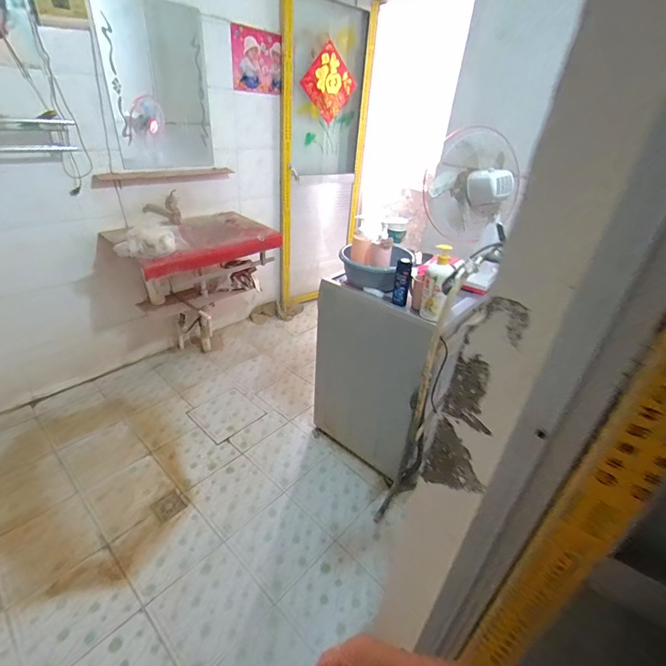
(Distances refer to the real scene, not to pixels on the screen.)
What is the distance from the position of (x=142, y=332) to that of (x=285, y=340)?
0.921 m

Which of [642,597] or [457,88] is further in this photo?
[457,88]

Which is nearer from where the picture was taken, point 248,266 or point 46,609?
point 46,609

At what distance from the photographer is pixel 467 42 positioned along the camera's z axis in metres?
2.115

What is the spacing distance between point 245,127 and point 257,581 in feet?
7.540

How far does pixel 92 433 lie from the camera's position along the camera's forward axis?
5.931 ft

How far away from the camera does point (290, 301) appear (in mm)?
2959

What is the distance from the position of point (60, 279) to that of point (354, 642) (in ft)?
7.090

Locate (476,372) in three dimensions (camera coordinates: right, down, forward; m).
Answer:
(0.202, 0.056, 0.516)

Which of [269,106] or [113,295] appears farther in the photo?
[269,106]

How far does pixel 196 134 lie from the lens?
219.4cm

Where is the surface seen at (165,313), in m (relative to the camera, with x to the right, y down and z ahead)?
(-0.997, -0.116, 2.176)

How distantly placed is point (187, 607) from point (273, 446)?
0.712m

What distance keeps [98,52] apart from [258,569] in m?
2.192

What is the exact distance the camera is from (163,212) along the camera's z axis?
2.019 metres

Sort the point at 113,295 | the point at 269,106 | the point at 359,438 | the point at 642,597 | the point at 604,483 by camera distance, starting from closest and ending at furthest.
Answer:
the point at 604,483, the point at 642,597, the point at 359,438, the point at 113,295, the point at 269,106

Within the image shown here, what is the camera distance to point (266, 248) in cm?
207.0

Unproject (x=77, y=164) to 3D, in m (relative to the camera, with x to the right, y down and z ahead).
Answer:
(-1.167, -0.770, 1.674)

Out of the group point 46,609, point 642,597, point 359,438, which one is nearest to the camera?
point 642,597

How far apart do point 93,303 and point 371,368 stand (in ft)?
5.294

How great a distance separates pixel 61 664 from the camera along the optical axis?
103.8 centimetres

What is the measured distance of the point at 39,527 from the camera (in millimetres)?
1372

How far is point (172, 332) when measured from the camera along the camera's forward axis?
7.629 feet
